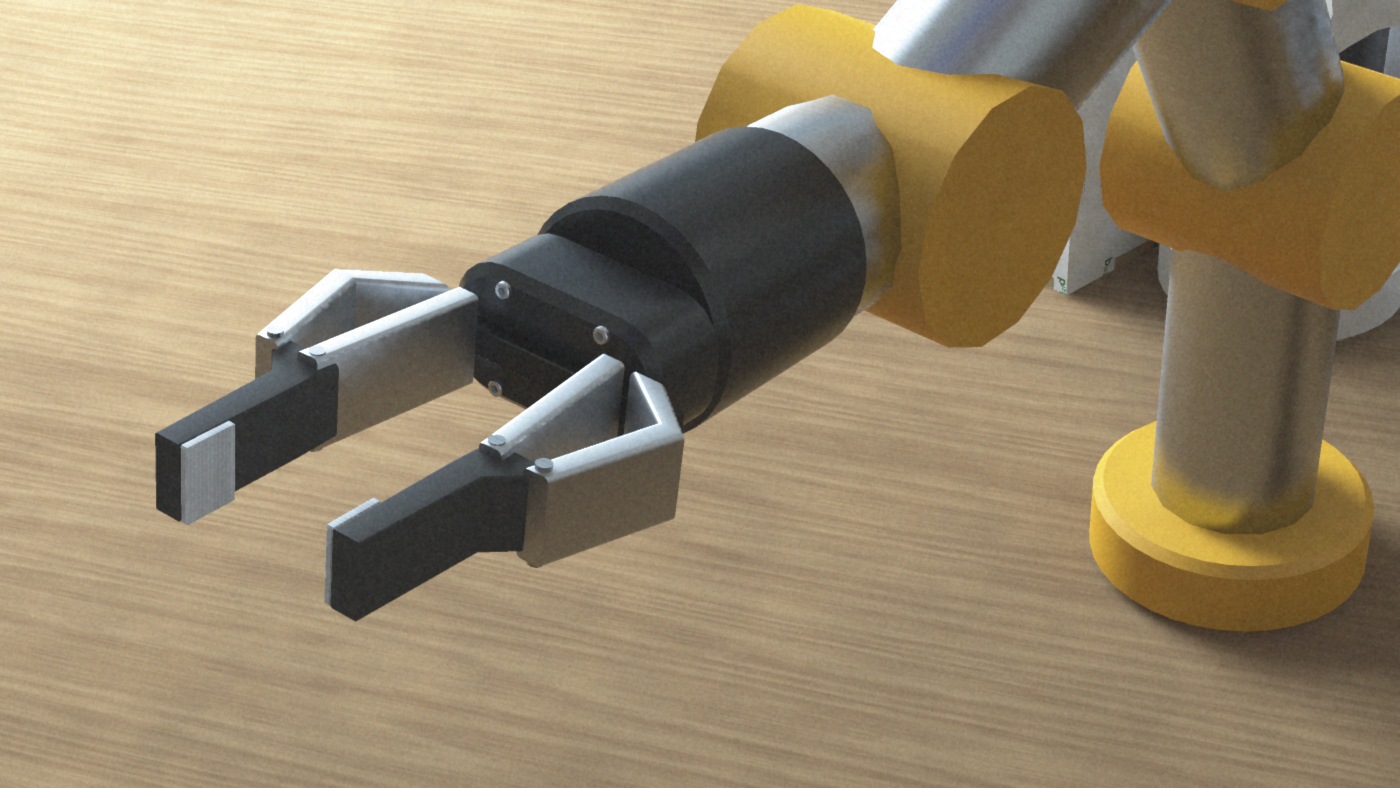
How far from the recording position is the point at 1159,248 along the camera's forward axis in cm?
116.4

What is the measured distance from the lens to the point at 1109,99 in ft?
3.66

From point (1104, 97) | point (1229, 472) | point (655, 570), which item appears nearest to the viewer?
point (1229, 472)

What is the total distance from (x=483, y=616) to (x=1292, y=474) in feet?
1.11

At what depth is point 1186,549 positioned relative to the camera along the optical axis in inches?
36.81

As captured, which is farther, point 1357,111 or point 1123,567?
point 1123,567

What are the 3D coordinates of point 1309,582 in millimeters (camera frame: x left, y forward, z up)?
(-247, 930, -76)

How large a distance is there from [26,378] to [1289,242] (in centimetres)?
62.7

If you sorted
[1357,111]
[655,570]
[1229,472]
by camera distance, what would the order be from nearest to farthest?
[1357,111], [1229,472], [655,570]

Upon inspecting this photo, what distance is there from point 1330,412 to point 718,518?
293 millimetres

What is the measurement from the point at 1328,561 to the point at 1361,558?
2.8 cm

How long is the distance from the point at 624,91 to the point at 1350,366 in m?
0.48

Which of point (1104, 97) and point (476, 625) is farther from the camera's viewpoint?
point (1104, 97)

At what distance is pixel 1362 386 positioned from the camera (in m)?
1.09

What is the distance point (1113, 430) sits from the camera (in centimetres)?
106.5

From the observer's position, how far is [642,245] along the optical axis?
25.01 inches

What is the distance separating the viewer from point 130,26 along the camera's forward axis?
4.823ft

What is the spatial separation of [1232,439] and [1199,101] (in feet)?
0.55

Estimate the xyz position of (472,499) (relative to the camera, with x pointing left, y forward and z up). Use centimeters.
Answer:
(5.5, 55.4, -2.5)

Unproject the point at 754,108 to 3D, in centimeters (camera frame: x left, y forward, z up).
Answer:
(-1.8, 74.0, 9.2)

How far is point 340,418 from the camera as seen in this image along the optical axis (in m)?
0.60

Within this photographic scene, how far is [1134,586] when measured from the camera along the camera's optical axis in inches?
37.55
